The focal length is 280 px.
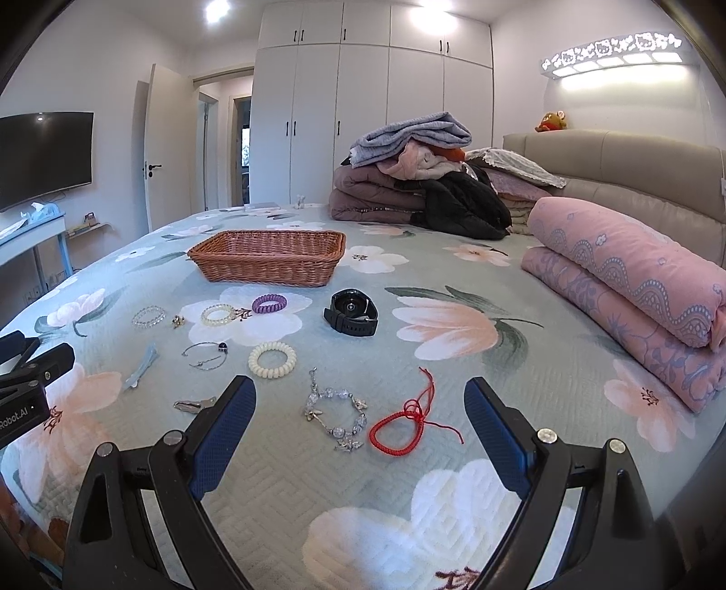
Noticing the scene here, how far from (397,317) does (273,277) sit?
213mm

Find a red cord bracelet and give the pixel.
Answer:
(403, 424)

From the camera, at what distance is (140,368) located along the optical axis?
0.766 feet

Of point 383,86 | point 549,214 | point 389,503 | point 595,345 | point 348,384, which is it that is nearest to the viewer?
point 389,503

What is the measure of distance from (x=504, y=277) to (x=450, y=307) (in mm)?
238

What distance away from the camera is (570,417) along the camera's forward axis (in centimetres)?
20.2

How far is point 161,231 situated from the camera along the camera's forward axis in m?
0.89

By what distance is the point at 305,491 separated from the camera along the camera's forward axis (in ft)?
0.49

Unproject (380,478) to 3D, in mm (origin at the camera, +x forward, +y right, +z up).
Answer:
(165, 12, -121)

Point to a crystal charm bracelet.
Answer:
(336, 415)

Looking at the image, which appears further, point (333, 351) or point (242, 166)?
point (242, 166)

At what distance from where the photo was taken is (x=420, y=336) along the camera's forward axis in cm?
33.7

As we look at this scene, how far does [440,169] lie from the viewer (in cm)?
92.3

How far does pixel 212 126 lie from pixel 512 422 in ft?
14.21

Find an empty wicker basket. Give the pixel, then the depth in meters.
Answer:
(268, 262), 0.414 meters

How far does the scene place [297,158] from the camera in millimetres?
1929

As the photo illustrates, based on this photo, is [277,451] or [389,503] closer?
[389,503]

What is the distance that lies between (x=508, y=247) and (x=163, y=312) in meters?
0.96

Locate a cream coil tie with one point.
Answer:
(272, 359)

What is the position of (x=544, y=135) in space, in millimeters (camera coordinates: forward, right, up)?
(1097, 1011, 931)

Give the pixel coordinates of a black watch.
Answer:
[351,312]

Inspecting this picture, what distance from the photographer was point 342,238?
0.51 meters
